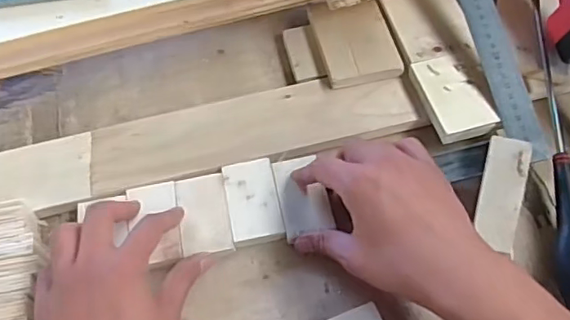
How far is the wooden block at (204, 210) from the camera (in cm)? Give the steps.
Endpoints: (198, 176), (208, 252)
Actual span ≈ 6.4 cm
Span in the image = √((208 − 198)² + (252 − 176)²) = 77 px
Focal length ≈ 560 px
Depth = focal length × actual span ÷ span in the image = 560 × 6.4 ÷ 77 = 46.5 cm
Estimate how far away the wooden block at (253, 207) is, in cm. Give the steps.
Endpoints: (244, 162), (260, 243)
Actual span ≈ 7.0 cm
Span in the image = √((260 − 244)² + (243 − 162)²) = 83 px
Depth = focal length × actual span ÷ span in the image = 560 × 7.0 ÷ 83 = 47.2 cm
